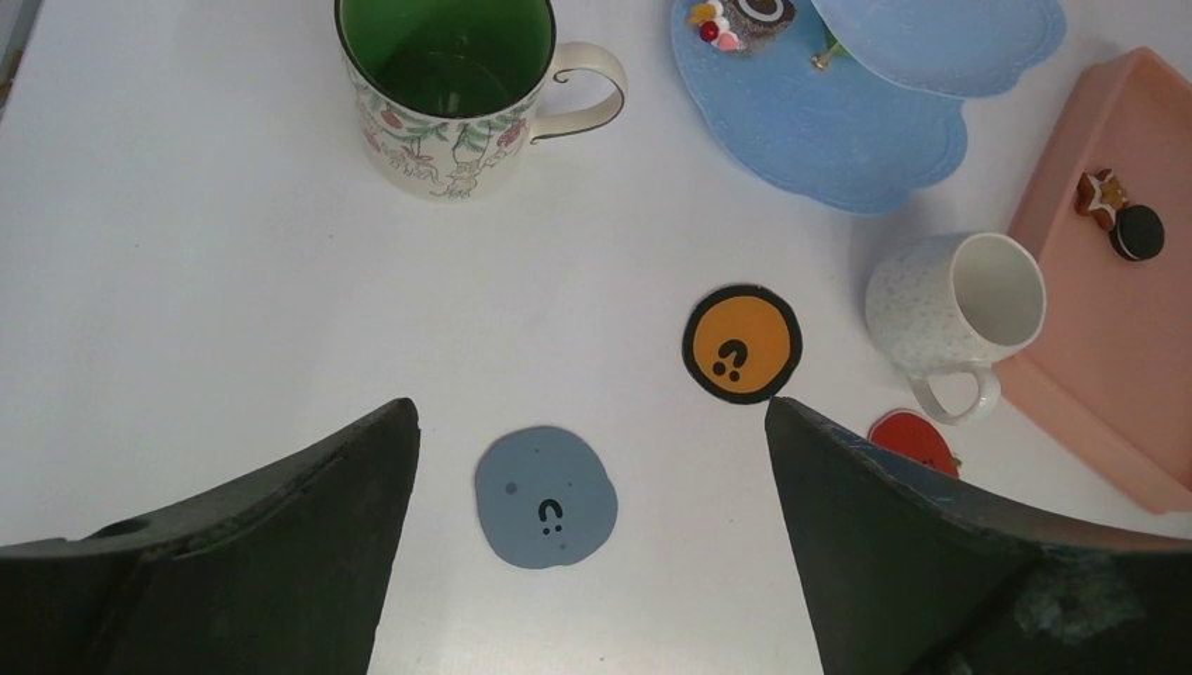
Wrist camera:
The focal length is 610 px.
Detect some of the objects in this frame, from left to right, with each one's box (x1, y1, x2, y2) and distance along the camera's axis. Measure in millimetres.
1. floral mug: [336, 0, 627, 201]; 386 mm
2. gray coaster: [475, 426, 618, 570]; 366 mm
3. orange coaster: [682, 284, 803, 405]; 417 mm
4. white mug: [864, 233, 1047, 425]; 419 mm
5. pink tray: [998, 48, 1192, 513]; 483 mm
6. brown star cookie: [1075, 169, 1129, 232]; 492 mm
7. black round cookie: [1109, 204, 1165, 262]; 494 mm

